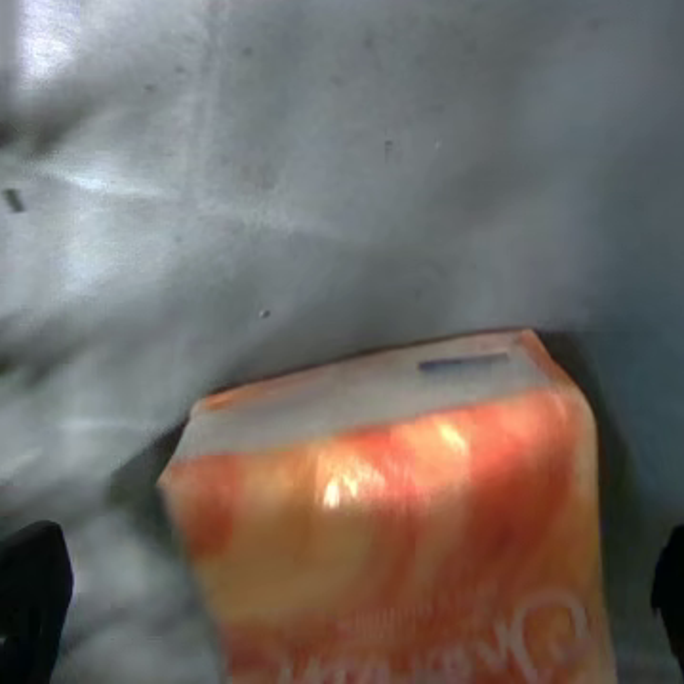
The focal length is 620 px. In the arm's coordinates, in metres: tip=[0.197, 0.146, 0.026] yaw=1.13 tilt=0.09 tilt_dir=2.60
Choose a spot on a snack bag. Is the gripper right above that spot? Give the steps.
Snack bag: at (378, 484)
Spot straight below the gripper: (352, 560)
Offset right in the image ≈ 0.003 m
Offset up in the image ≈ 0.022 m
Image right, in the arm's axes = (cos(yaw), sin(yaw)) = (cos(1.13), sin(1.13)) = (0.427, 0.904)
Image up, in the arm's axes = (-sin(yaw), cos(yaw)) = (-0.904, 0.427)
Move = offset right × image right + offset up × image up = 0.003 × (0.427, 0.904) + 0.022 × (-0.904, 0.427) = (-0.019, 0.012) m
New position = tip + move = (0.197, 0.146) + (-0.019, 0.012) = (0.178, 0.158) m
Distance to move = √((-0.019)² + 0.012²) = 0.022 m
Lined up (within 0.02 m)? 0.022 ≥ 0.02, so no
